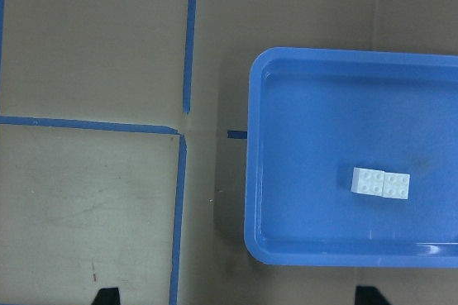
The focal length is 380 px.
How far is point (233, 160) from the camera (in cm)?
50.3
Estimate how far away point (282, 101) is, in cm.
50.3
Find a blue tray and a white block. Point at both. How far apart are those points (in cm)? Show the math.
Blue tray: pixel (331, 111), depth ≈ 50.5 cm
White block: pixel (368, 181), depth ≈ 48.8 cm
Offset across the image ≈ 10.0 cm
Depth offset = 50.5 - 48.8 = 1.7 cm
Total distance = sqrt(offset across the image^2 + depth offset^2) = sqrt(10.0^2 + 1.7^2) = 10.1 cm
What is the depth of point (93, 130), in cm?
49.6
